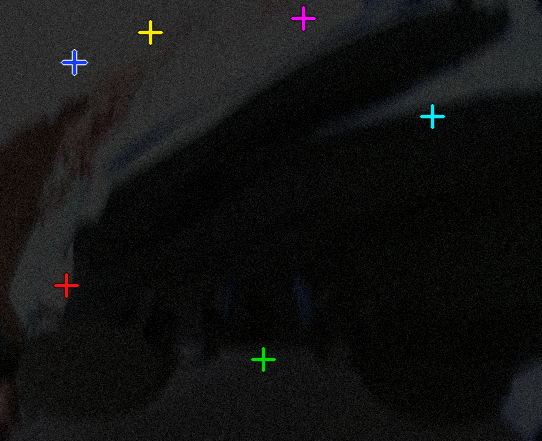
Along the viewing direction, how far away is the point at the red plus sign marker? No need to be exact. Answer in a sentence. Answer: The distance between the lens and the point at the red plus sign marker is 449 mm.
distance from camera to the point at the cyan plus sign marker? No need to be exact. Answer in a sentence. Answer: The camera sees the point at the cyan plus sign marker at a depth of 164 mm.
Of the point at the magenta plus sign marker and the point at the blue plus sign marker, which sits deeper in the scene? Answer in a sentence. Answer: Comparing the point at the magenta plus sign marker with the point at the blue plus sign marker, the object at greater depth is the point at the blue plus sign marker.
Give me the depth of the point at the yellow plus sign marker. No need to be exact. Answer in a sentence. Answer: The point at the yellow plus sign marker has a depth from the camera of 1021 mm.
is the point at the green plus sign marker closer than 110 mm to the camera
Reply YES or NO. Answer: YES.
